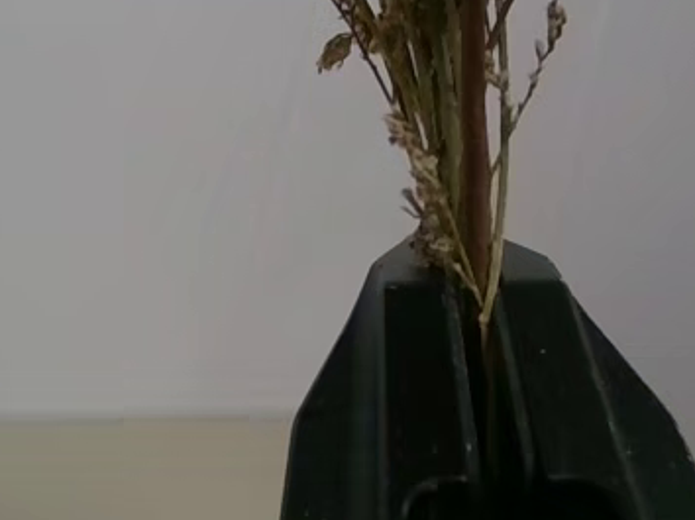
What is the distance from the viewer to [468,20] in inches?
3.04

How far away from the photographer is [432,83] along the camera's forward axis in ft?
0.263

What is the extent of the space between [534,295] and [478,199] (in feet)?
0.038

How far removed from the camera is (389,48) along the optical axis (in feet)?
0.268

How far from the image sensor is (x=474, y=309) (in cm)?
7.5

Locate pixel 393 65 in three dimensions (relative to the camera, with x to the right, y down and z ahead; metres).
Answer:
(0.005, -0.021, 0.082)

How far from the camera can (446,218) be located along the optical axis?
7.6cm

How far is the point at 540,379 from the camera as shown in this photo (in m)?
0.065

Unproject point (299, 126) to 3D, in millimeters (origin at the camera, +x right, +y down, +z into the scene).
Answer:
(-40, -111, 641)

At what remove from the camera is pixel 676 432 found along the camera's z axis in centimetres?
6.5

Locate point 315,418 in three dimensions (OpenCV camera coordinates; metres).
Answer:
(-0.003, 0.013, 0.067)

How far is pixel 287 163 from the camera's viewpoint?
2.104ft

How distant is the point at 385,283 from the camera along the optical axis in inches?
2.97
